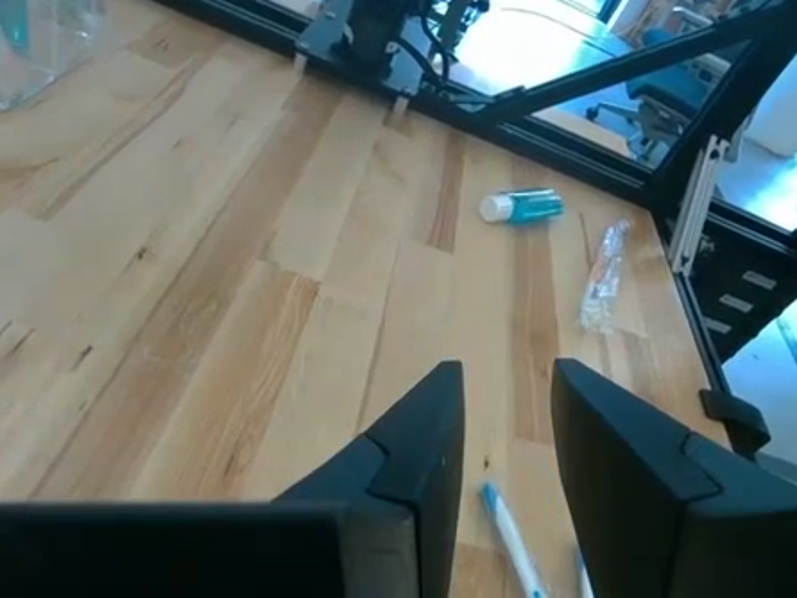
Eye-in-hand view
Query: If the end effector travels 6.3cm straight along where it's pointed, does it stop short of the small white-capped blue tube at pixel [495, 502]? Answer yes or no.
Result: Yes
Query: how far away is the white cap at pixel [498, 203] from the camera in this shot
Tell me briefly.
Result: I'd say 50.8cm.
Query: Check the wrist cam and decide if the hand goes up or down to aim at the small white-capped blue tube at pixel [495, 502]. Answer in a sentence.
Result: Go down to aim at the small white-capped blue tube at pixel [495, 502].
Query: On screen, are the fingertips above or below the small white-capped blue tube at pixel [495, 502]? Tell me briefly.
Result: The fingertips appear above the small white-capped blue tube at pixel [495, 502] in the camera image.
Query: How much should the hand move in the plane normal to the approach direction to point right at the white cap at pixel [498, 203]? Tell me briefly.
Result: It's 2.2cm to the right and 5.4cm down.
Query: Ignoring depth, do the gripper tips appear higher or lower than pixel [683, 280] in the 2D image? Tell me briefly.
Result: In the 2D image, the gripper tips appear lower than pixel [683, 280].
